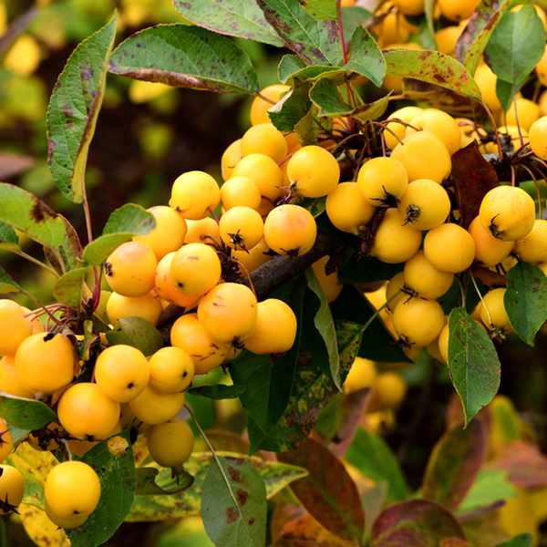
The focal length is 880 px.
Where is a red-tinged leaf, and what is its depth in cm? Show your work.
Location: (327, 490)
Endpoints: (300, 447), (359, 541)
Apparent span = √((359 - 300)² + (541 - 447)²) = 111 px
True span ≈ 5.3 cm
Distance = focal length × true span / apparent span = 880 × 5.3 / 111 = 42.0 cm
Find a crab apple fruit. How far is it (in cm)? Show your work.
Location: (45, 362)
Endpoints: (24, 388), (67, 337)
Apparent span = √((67 - 24)² + (388 - 337)²) = 67 px
True span ≈ 2.0 cm
Distance = focal length × true span / apparent span = 880 × 2.0 / 67 = 26.3 cm
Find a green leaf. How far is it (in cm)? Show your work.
Location: (77, 110)
Endpoints: (60, 189), (115, 14)
Apparent span = √((115 - 60)² + (189 - 14)²) = 183 px
True span ≈ 6.0 cm
Distance = focal length × true span / apparent span = 880 × 6.0 / 183 = 28.9 cm
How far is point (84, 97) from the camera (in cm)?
28.9
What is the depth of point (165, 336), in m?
0.298
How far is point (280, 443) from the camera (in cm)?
33.2
